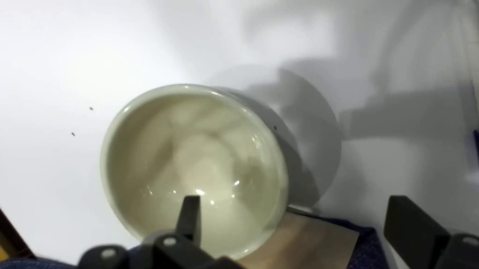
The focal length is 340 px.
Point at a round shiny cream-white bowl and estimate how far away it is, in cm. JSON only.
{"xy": [201, 159], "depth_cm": 26.9}
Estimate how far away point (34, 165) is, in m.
0.317
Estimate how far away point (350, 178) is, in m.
0.271
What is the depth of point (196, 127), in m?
0.255
